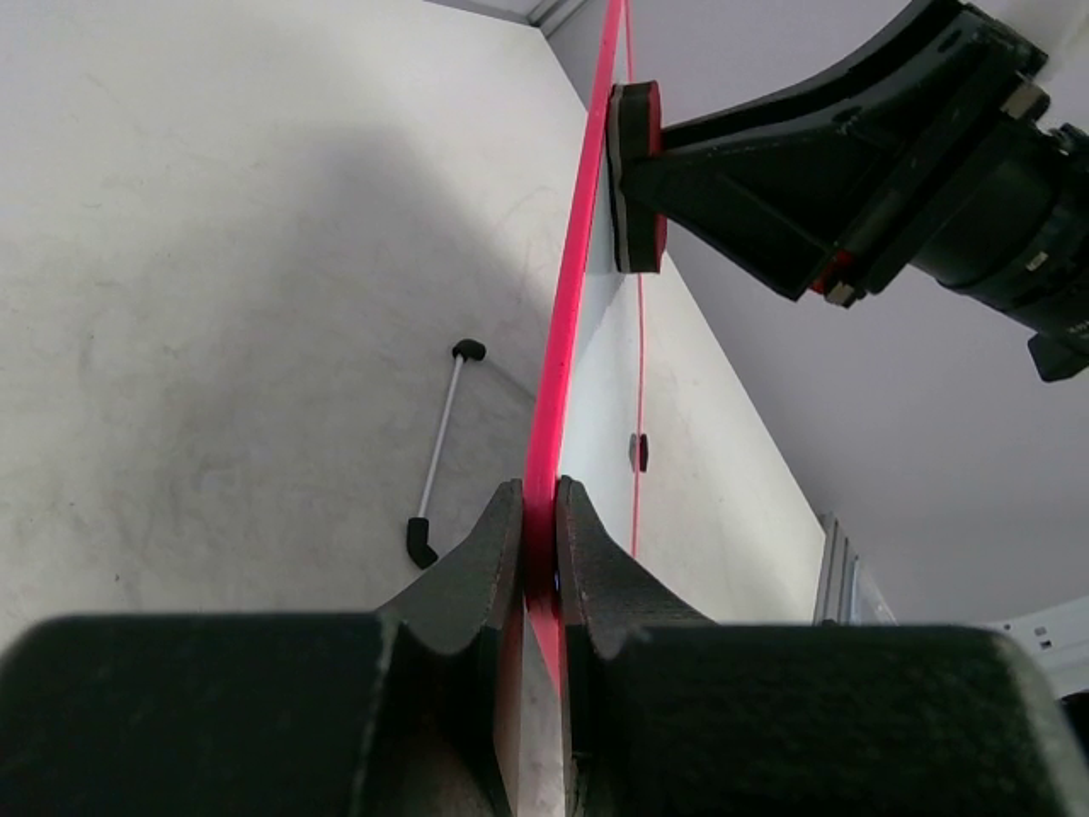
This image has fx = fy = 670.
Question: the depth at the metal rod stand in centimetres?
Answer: 33.0

